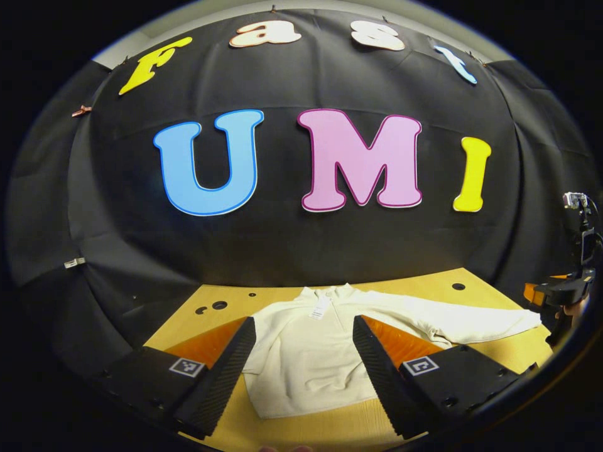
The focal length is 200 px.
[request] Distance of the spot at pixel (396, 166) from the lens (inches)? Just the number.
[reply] 19
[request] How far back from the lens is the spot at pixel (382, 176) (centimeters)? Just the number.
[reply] 49
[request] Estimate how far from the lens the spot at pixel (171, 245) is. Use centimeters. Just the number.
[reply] 58
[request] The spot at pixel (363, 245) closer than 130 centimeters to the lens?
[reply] Yes.
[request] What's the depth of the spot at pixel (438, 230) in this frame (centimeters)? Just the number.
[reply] 55
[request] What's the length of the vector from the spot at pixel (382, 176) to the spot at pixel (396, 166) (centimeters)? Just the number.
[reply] 5
